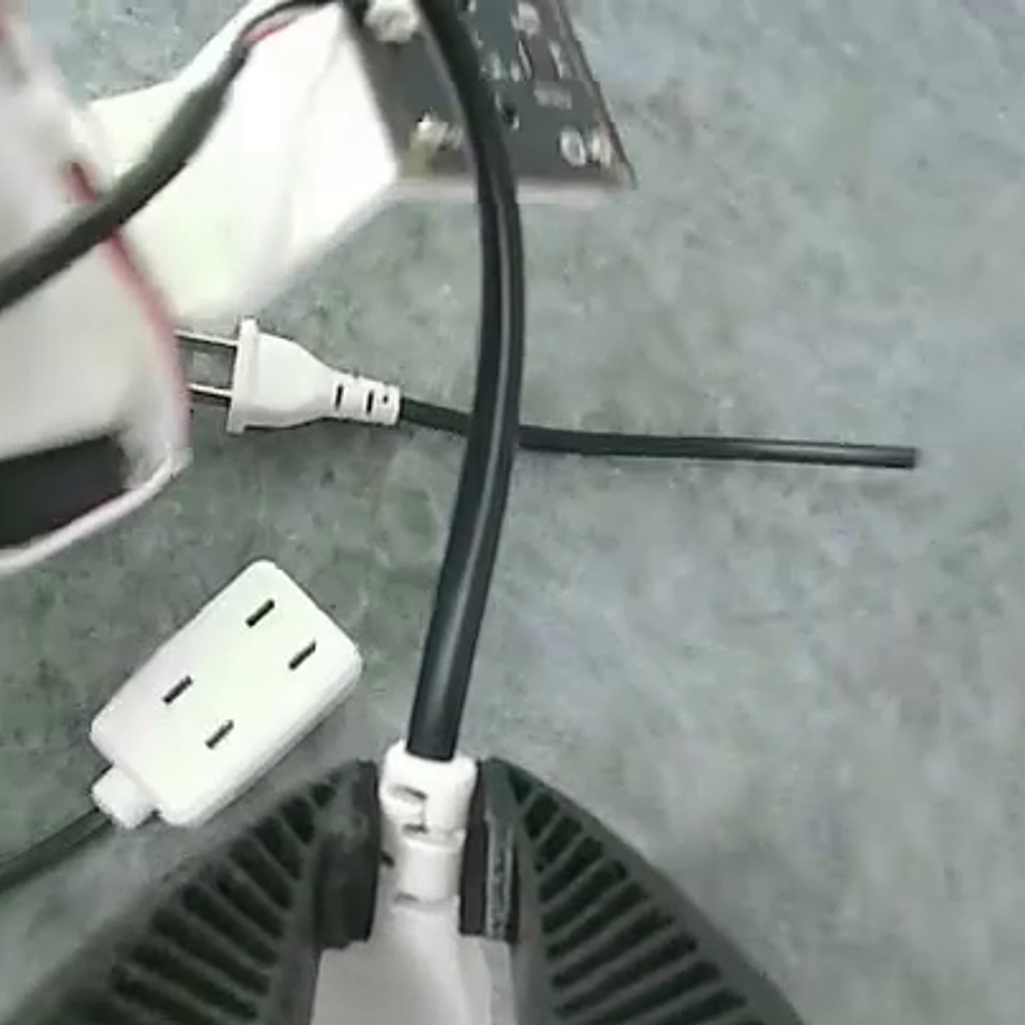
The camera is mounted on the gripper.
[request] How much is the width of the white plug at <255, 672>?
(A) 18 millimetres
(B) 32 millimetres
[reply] (B)
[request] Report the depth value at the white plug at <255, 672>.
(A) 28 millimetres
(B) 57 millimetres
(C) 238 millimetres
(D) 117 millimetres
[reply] (C)
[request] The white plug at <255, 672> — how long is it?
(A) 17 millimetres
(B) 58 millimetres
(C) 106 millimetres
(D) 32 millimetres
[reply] (B)
